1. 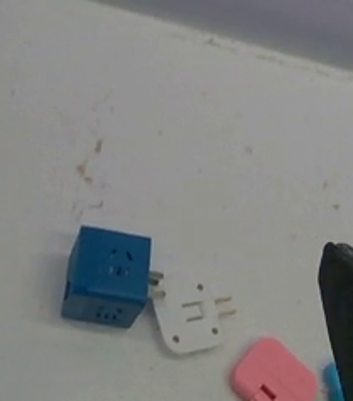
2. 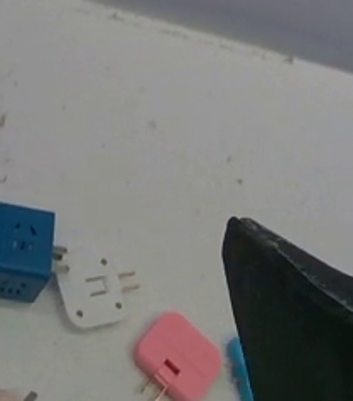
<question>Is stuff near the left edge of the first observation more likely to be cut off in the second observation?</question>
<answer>yes</answer>
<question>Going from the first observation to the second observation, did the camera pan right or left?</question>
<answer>right</answer>
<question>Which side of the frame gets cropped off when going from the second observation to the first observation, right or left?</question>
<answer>right</answer>
